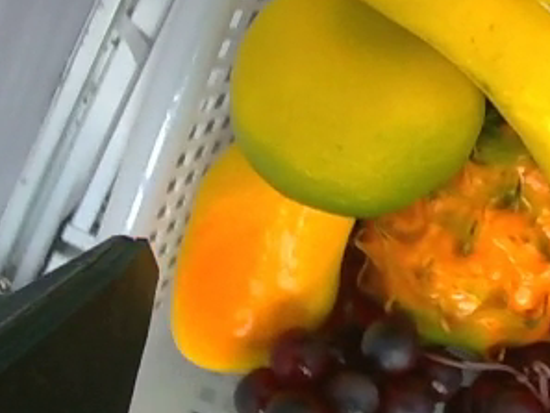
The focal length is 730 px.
Distance of the spot at pixel (25, 282) from the lens, in meters?
About 0.428 m
Is it the spot at pixel (534, 180) or the spot at pixel (239, 334) that's closer to the camera?
The spot at pixel (534, 180)
how far apart the spot at pixel (137, 243) and the spot at pixel (469, 373)
Use meters.
About 0.167 m
How far off is the spot at pixel (469, 373) from whoever took this picture, in meters?
About 0.269 m
What's the range from the camera to the spot at pixel (249, 12), in meters?
About 0.232 m
depth of the spot at pixel (137, 243)
Use meters.
About 0.147 m
I want to know how far the spot at pixel (521, 286) is from the camera. Use meters.
About 0.241 m
